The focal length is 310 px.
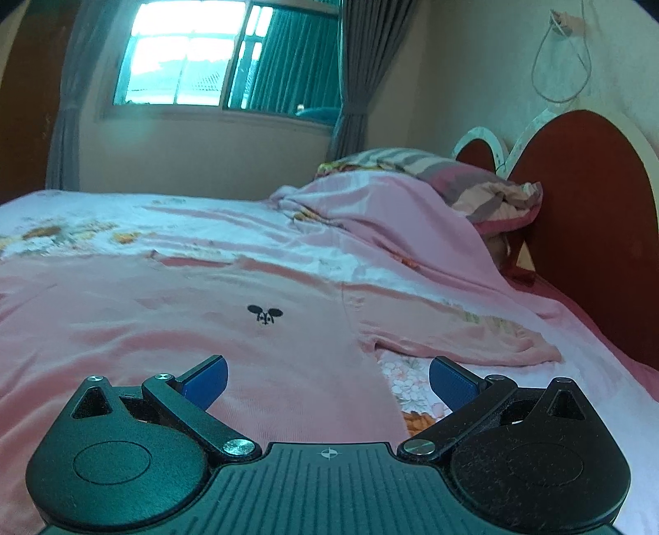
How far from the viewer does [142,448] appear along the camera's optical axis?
0.049 metres

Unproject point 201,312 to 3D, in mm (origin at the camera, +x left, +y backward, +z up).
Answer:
(152, -334, -31)

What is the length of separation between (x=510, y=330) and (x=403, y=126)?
1615mm

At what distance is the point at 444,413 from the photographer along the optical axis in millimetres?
282

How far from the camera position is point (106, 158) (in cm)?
133.0

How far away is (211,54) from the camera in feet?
4.460

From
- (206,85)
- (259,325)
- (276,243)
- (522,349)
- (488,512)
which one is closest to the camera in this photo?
(488,512)

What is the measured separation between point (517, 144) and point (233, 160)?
1412mm

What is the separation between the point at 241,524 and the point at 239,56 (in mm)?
2036

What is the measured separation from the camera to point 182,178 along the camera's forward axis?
4.971ft

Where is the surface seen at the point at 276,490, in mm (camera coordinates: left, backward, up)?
(10, -45, -36)

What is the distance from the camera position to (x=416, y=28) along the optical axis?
1.418 metres

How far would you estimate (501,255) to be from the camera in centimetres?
80.2

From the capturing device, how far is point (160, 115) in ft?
4.441

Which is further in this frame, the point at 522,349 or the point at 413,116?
the point at 413,116

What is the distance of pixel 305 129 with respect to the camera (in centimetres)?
159.3

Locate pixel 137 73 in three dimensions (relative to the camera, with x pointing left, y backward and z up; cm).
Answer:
(119.5, -125.5, 130.4)

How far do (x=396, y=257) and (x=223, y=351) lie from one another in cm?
46.5

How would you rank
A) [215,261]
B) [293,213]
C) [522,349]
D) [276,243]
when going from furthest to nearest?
[293,213]
[276,243]
[215,261]
[522,349]

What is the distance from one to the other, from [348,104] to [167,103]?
1.081 metres

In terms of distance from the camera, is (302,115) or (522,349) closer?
(522,349)

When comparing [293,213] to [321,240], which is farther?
[293,213]

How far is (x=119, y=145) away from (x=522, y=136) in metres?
1.983
